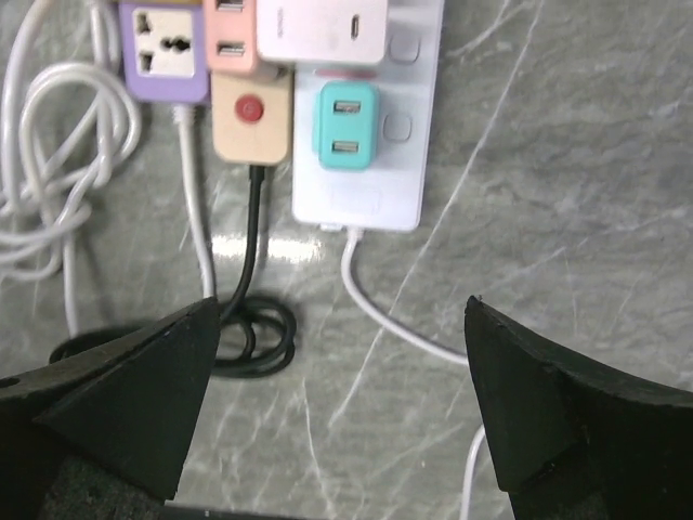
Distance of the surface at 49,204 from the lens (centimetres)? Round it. Somewhere near 27 centimetres.
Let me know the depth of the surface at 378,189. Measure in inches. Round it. Its depth is about 10 inches.
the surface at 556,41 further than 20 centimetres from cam Yes.
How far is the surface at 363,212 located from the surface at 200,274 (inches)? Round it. Straight line: 5 inches.
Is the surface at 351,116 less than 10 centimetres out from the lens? No.
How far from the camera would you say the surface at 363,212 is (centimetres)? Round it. I'd estimate 26 centimetres.
